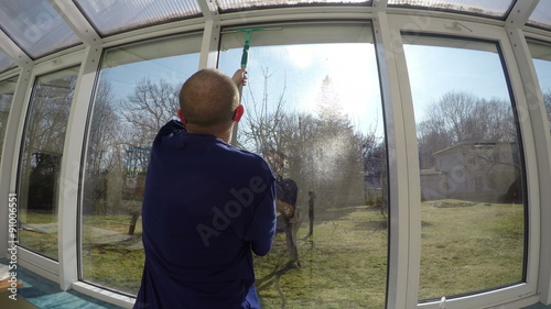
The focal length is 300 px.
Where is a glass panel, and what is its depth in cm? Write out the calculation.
Location: (321, 162)
Opposite edges: (303, 28), (334, 307)
Apparent size = sqrt((334 - 303)^2 + (307 - 28)^2) = 281 px
Actual size ≈ 165.0 cm
Depth = focal length * actual size / apparent size = 300 * 165.0 / 281 = 176.2 cm
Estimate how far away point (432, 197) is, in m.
1.727
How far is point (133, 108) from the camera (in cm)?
204.8
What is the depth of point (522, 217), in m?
1.773
